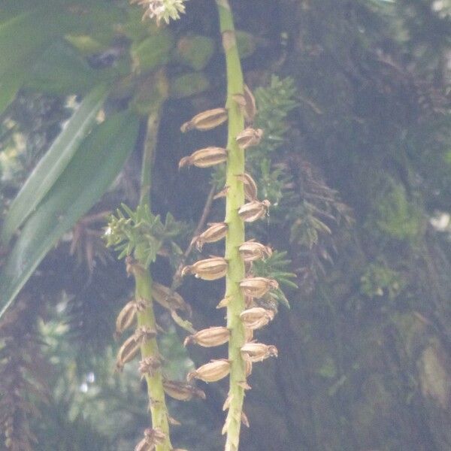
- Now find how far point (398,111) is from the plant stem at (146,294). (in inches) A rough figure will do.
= 7
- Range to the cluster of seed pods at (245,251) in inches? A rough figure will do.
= 18
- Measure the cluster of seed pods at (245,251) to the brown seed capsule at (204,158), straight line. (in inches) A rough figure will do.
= 2
